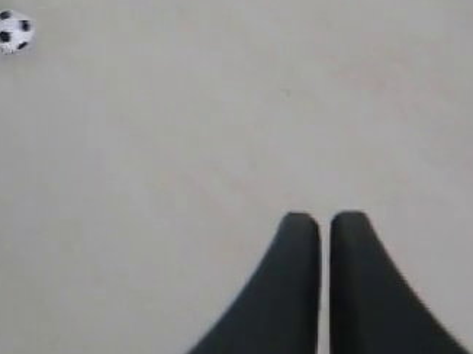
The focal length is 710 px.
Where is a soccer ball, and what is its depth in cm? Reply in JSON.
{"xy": [10, 29], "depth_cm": 59.2}
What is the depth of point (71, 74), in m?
0.58
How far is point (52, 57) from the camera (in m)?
0.60
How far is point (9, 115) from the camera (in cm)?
55.3
